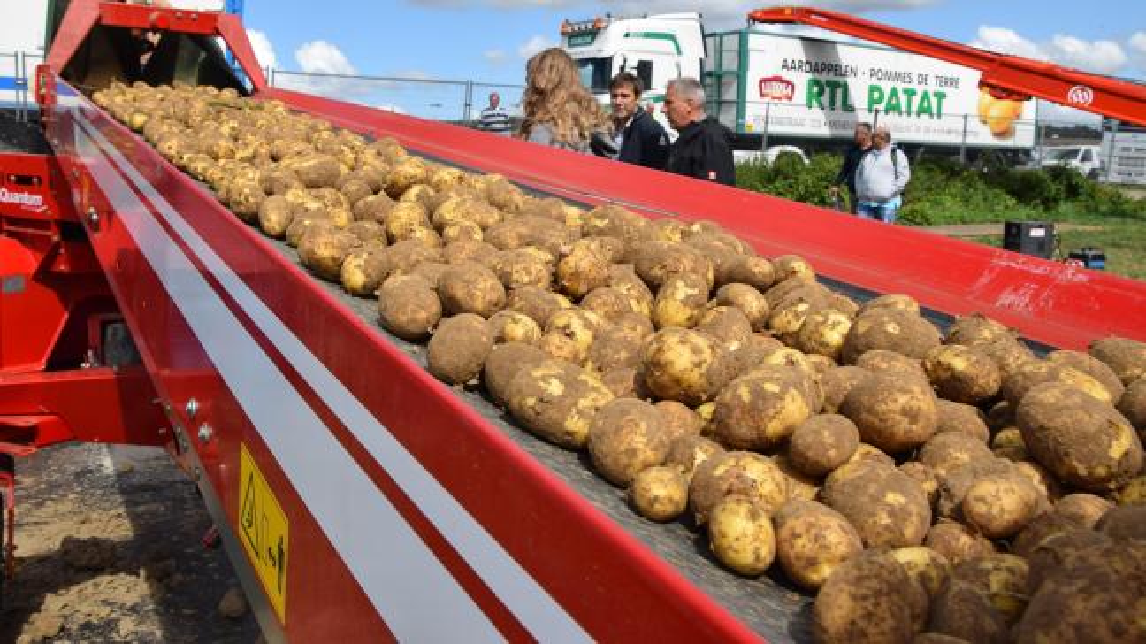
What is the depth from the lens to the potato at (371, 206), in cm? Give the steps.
Edges: (354, 205), (394, 205)
Physical size across the line of sight ~ 13.0 cm
Size in the image = 394 - 354 = 40 px
Focal length ~ 1000 px
Depth = focal length * physical size / size in the image = 1000 * 13.0 / 40 = 325.0 cm
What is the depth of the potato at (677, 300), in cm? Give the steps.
Edges: (654, 300), (708, 300)
Physical size across the line of sight ~ 13.2 cm
Size in the image = 708 - 654 = 54 px
Depth = focal length * physical size / size in the image = 1000 * 13.2 / 54 = 244.4 cm
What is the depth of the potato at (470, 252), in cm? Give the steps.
Edges: (443, 249), (499, 252)
Physical size across the line of sight ~ 15.2 cm
Size in the image = sqrt((499 - 443)**2 + (252 - 249)**2) = 56 px
Depth = focal length * physical size / size in the image = 1000 * 15.2 / 56 = 271.4 cm
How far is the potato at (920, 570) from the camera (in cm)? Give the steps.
Edges: (894, 549), (937, 594)
Physical size across the line of sight ~ 8.8 cm
Size in the image = sqrt((937 - 894)**2 + (594 - 549)**2) = 62 px
Depth = focal length * physical size / size in the image = 1000 * 8.8 / 62 = 141.9 cm
